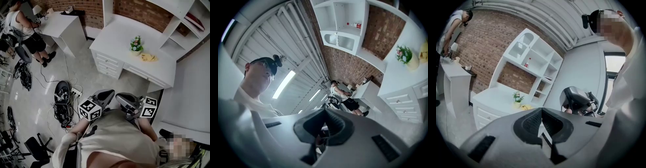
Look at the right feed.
Farther one, the pot at pixel (517, 105) or pixel (526, 97)?
Options: pixel (526, 97) | the pot at pixel (517, 105)
pixel (526, 97)
Depth estimate for pixel (583, 56), please.
Options: 100.3 centimeters | 175.8 centimeters
100.3 centimeters
which one is more distant pixel (565, 57) or pixel (533, 42)
Options: pixel (533, 42) | pixel (565, 57)
pixel (565, 57)
Of the two, pixel (523, 52) and pixel (548, 55), which is closest to the camera?
Options: pixel (548, 55) | pixel (523, 52)
pixel (523, 52)
What's the distance to pixel (497, 69) from the camera position?
Options: 36.1 centimeters | 22.8 centimeters | 14.3 centimeters | 57.3 centimeters
57.3 centimeters
